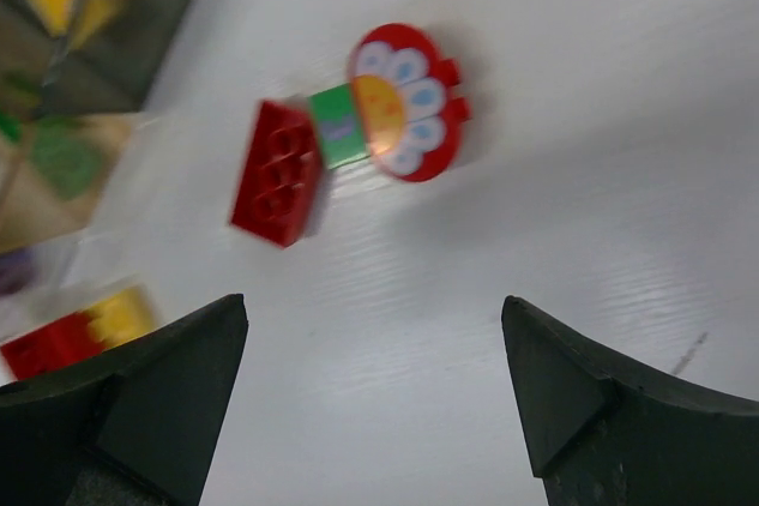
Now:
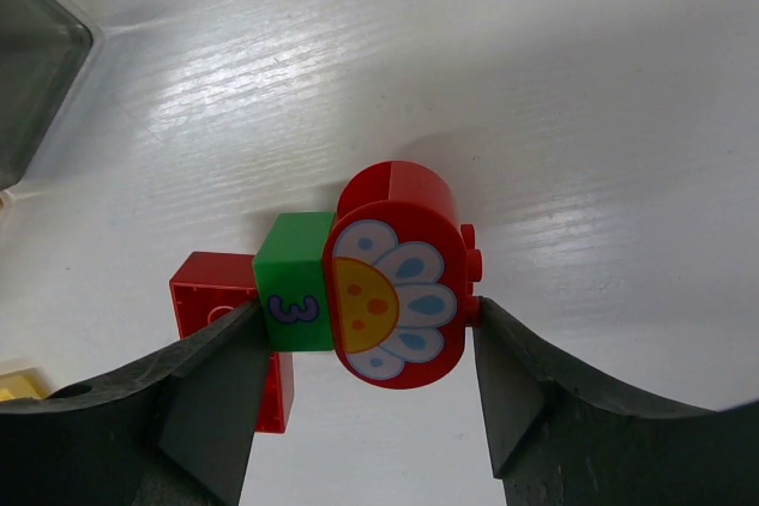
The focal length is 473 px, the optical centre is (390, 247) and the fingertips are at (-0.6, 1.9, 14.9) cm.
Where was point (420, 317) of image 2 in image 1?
[420, 109]
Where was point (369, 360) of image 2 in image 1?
[395, 157]
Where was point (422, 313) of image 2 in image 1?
[421, 105]
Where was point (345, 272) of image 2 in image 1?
[365, 87]
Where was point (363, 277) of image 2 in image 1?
[377, 87]
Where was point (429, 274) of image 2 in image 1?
[418, 72]
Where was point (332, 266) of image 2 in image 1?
[356, 84]
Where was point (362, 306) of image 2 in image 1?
[381, 111]
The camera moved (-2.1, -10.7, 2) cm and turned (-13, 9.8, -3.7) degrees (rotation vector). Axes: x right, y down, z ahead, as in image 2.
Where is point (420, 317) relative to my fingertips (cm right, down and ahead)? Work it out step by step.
Match in image 1: (420, 109)
Lens distortion: small
Corrected for the turn = (420, 109) rotated by (13, -9.8, 3.7) degrees = (351, -19)
Disparity in y = -19 - 317 = -336 px
Pixels from centre = -19 - 247 = -266 px
Depth = (focal length * move down - pixels from centre * move ahead) / disparity = (473 * (-10.7) - (-266) * 2) / (-336) = (-5061.1 - (-532)) / (-336) = -4529.1 / (-336) = 13.5 cm
Right of the camera = (x - centre x) * depth / focal length = (420 - 390) * 13.5 / 473 = 0.9 cm
Down from the camera = (y - centre y) * depth / focal length = (317 - 247) * 13.5 / 473 = 2.0 cm
From the fingertips = (right, down, depth) - fingertips = (0.9, 2.0, 13.5) - (-0.6, 1.9, 14.9) = (1.5, 0.1, -1.4) cm
Is that point where the fingertips would close? maybe
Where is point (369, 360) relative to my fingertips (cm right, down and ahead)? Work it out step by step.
Match in image 1: (395, 157)
Lens distortion: small
Corrected for the turn = (395, 157) rotated by (13, -9.8, 3.7) degrees = (321, 34)
Disparity in y = 34 - 360 = -326 px
Pixels from centre = 34 - 247 = -213 px
Depth = (focal length * move down - pixels from centre * move ahead) / disparity = (473 * (-10.7) - (-213) * 2) / (-326) = (-5061.1 - (-426)) / (-326) = -4635.1 / (-326) = 14.2 cm
Right of the camera = (x - centre x) * depth / focal length = (369 - 390) * 14.2 / 473 = -0.6 cm
Down from the camera = (y - centre y) * depth / focal length = (360 - 247) * 14.2 / 473 = 3.4 cm
From the fingertips = (right, down, depth) - fingertips = (-0.6, 3.4, 14.2) - (-0.6, 1.9, 14.9) = (0.0, 1.5, -0.7) cm
Is that point where the fingertips would close? yes
